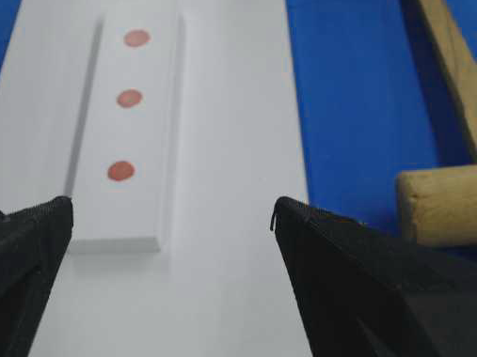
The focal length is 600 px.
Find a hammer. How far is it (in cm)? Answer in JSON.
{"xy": [436, 197], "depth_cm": 30.9}
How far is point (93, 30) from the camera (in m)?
0.50
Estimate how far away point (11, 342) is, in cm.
13.0
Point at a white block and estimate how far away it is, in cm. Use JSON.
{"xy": [120, 216], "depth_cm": 35.7}
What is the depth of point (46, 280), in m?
0.15
